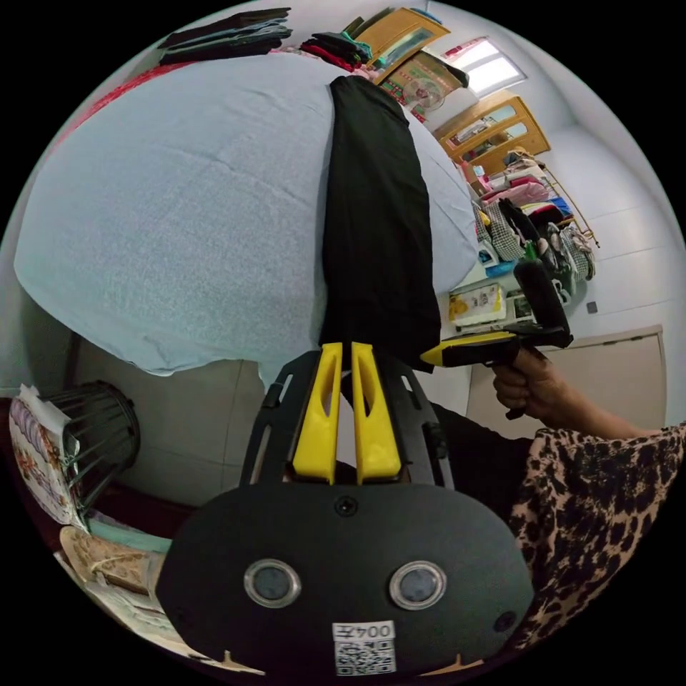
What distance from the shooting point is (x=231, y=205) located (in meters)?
0.151

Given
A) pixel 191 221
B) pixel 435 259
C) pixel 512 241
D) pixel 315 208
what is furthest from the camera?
pixel 512 241

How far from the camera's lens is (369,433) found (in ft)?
0.235

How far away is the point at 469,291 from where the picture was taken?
1.531 meters

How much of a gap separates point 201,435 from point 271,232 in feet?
2.887

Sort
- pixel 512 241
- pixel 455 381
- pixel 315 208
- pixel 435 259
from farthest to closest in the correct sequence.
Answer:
pixel 455 381
pixel 512 241
pixel 435 259
pixel 315 208

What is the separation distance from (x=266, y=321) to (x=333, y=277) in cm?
8.4

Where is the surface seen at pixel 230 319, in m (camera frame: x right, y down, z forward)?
(-0.105, -0.027, 0.166)

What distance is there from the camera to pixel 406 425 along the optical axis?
7.4 cm

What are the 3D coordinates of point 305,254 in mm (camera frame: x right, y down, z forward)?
(-41, -97, 192)

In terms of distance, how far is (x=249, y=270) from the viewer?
16.2 cm

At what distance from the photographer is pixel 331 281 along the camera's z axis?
205 millimetres

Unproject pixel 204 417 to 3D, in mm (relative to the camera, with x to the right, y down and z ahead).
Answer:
(-593, 288, 699)

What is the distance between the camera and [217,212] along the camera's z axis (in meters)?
0.145

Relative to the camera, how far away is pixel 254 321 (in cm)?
17.1

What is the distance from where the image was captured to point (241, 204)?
0.514ft

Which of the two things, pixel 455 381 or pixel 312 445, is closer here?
pixel 312 445

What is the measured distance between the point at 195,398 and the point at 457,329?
2041 millimetres

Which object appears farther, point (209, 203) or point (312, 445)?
point (209, 203)

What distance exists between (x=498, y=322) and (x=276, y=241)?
1801 millimetres

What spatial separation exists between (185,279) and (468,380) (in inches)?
80.04

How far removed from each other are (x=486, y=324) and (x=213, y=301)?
189.5cm

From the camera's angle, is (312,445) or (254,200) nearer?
(312,445)
